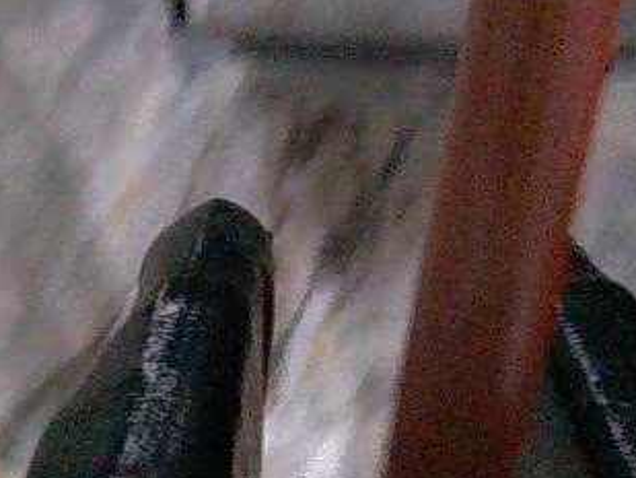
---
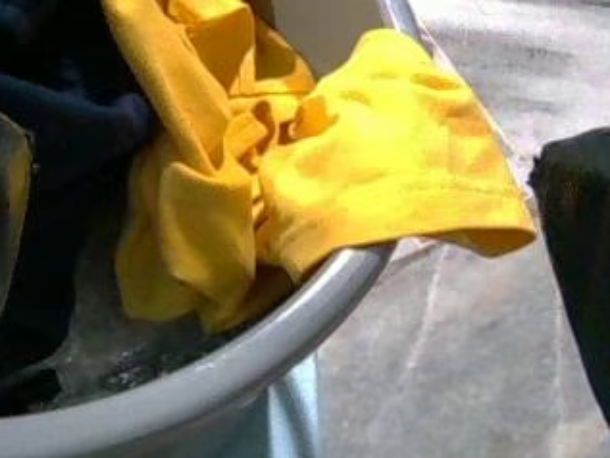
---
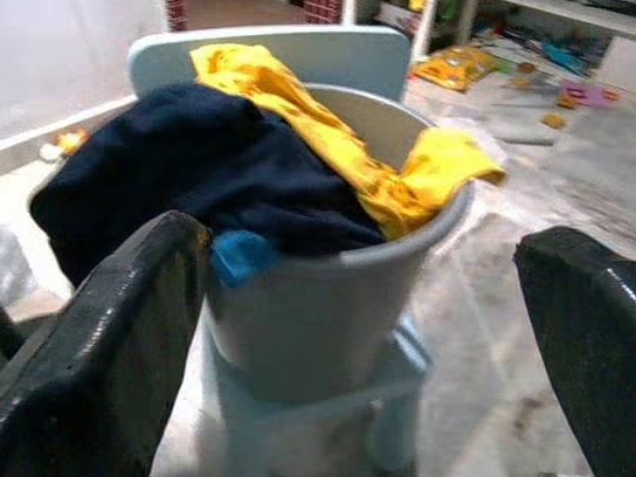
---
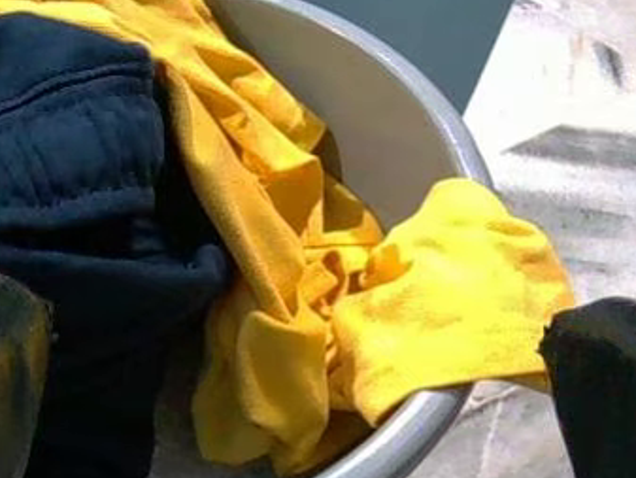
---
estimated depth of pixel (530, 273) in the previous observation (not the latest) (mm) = 96
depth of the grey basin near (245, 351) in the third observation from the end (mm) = 244
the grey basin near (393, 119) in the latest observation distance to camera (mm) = 384
